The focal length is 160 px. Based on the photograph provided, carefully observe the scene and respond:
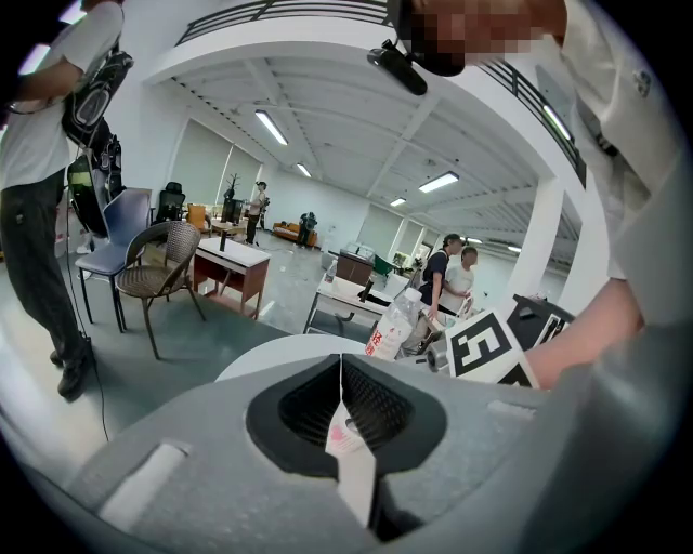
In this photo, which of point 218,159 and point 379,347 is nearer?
point 379,347

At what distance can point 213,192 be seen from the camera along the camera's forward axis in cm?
339.1

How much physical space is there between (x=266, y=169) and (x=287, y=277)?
4.24 meters

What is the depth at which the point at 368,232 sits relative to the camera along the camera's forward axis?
4899 millimetres

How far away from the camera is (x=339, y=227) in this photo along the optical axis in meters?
5.03

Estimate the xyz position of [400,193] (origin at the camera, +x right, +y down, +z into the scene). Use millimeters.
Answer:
(1715, -2450, 4426)

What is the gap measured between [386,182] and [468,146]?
2.82 m

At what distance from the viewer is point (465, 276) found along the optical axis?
2.04 meters

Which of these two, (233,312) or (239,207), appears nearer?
(233,312)

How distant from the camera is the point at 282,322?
1813 mm

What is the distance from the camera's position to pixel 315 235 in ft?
16.89

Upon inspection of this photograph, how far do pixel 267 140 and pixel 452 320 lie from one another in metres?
5.54

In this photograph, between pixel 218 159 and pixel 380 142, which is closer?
pixel 380 142

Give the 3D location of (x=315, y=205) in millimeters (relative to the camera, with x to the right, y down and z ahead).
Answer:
(-867, -2237, 4934)

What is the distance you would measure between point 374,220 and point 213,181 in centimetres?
464.6

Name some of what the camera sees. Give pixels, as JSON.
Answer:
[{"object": "plastic water bottle", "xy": [392, 325]}]

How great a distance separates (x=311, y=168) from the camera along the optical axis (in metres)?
4.59

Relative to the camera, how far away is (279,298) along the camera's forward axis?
2288mm
